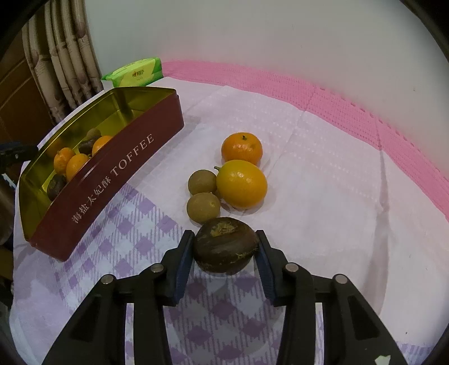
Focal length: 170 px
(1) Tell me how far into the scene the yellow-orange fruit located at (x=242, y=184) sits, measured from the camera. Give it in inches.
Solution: Approx. 4.7 inches.
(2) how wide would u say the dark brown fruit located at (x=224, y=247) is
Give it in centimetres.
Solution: Approx. 3.6 centimetres.
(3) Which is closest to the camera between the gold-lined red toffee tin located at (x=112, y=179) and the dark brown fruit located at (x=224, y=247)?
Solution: The dark brown fruit.
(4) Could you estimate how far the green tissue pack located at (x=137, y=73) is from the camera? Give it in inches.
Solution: Approx. 11.3 inches.
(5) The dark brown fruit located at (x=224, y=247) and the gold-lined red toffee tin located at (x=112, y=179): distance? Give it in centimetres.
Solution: Approx. 12.7 centimetres.
